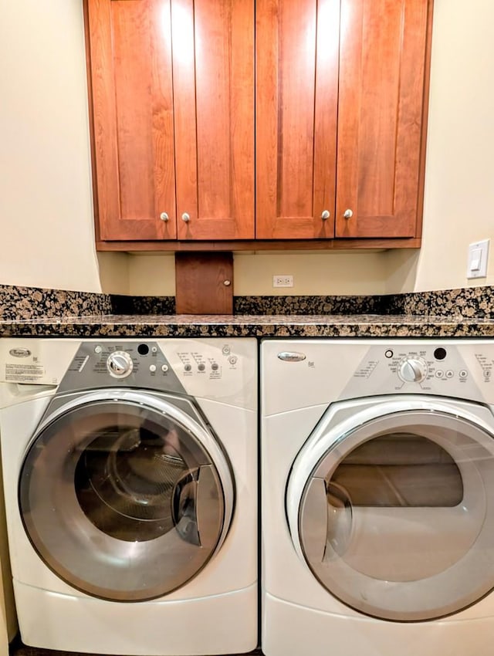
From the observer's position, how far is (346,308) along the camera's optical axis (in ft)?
5.02

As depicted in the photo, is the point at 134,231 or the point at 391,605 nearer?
the point at 391,605

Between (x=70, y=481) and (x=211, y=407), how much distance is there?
1.48ft

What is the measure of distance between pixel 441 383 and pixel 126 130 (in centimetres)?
152

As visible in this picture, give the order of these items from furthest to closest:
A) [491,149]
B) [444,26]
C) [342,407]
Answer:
1. [444,26]
2. [491,149]
3. [342,407]

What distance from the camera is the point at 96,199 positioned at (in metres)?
1.27

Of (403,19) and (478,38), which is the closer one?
(478,38)

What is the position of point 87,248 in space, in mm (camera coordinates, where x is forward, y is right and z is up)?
(1248, -713, 354)

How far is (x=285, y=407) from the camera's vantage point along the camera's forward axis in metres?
0.75

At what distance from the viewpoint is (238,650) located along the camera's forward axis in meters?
0.84

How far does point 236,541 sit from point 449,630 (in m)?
0.65

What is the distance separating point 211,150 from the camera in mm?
1219

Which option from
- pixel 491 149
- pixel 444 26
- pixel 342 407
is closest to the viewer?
pixel 342 407

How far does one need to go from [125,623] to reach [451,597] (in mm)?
929

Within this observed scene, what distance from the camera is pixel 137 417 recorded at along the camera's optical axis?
2.41 ft

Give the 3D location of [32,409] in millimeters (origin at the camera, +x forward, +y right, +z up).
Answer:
(773, -596, -226)

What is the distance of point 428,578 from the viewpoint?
75 cm

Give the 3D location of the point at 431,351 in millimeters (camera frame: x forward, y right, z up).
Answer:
(723, 479, -61)

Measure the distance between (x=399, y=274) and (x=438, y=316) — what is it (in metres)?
0.35

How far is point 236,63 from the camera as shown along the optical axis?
1.16 metres

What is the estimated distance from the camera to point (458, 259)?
3.41ft

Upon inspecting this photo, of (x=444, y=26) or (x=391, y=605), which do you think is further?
(x=444, y=26)

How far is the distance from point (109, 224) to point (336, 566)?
1.50 m
